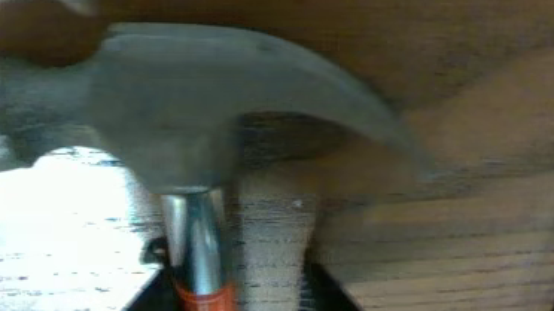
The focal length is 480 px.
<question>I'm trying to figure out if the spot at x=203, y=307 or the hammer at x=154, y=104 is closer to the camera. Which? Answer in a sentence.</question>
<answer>Between the spot at x=203, y=307 and the hammer at x=154, y=104, the lens is nearest to the hammer at x=154, y=104.</answer>
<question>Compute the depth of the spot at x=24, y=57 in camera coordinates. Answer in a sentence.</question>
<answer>From where the picture was taken, the spot at x=24, y=57 is about 6.9 centimeters away.</answer>
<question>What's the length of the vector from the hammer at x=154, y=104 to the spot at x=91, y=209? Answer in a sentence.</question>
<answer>The direct distance between the hammer at x=154, y=104 and the spot at x=91, y=209 works out to 2.9 centimeters.</answer>
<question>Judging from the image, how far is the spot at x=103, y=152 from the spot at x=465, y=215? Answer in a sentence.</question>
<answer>The estimated distance from the spot at x=465, y=215 to the spot at x=103, y=152 is 6.8 centimeters.</answer>
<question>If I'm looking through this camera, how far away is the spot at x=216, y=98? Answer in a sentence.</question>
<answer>The estimated depth of the spot at x=216, y=98 from the camera is 7.0 centimeters.</answer>
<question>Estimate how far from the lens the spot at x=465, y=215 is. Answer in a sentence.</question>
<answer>Seen from the camera, the spot at x=465, y=215 lies at a depth of 9.5 centimeters.</answer>
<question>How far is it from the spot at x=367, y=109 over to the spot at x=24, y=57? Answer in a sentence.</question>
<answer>The real-world distance between the spot at x=367, y=109 and the spot at x=24, y=57 is approximately 5.4 centimeters.</answer>
